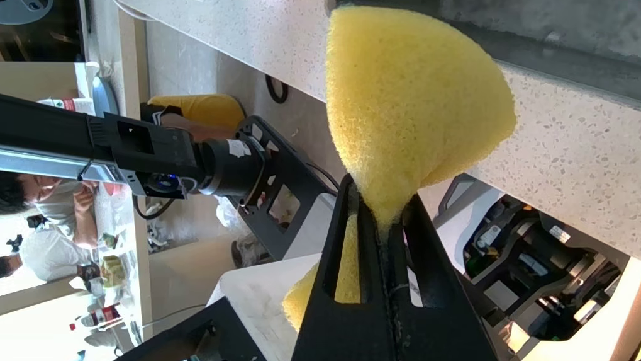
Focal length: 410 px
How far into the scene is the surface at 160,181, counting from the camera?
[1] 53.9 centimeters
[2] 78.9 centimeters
1
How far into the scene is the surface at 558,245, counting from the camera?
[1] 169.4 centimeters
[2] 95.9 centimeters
2
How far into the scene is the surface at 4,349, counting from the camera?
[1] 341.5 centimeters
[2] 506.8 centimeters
1
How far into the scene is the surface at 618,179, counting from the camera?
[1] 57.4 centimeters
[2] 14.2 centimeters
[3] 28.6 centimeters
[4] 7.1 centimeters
3
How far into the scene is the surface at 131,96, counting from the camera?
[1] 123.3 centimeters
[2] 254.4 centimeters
1
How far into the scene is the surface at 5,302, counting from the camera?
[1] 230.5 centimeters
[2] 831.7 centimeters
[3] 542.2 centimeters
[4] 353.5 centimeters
4
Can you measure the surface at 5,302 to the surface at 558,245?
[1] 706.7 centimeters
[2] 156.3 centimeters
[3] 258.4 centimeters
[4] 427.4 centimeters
4
